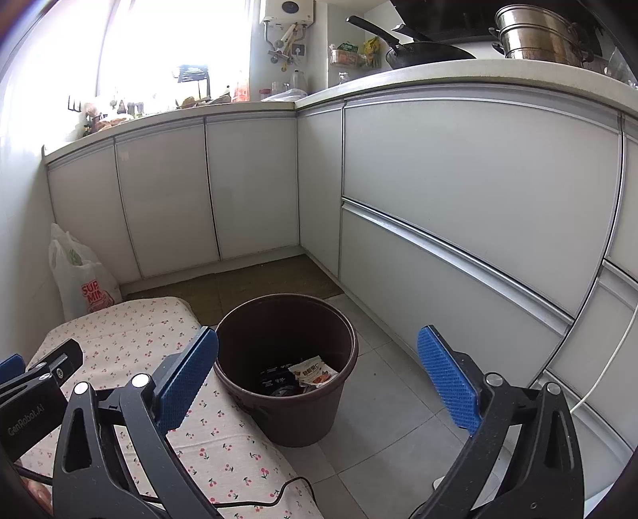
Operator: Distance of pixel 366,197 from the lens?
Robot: Approximately 26.0 inches.
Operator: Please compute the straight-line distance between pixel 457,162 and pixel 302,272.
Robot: The distance is about 34.3 inches.
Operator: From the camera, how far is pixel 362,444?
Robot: 17.6 inches or so.
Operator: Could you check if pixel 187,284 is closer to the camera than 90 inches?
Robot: yes
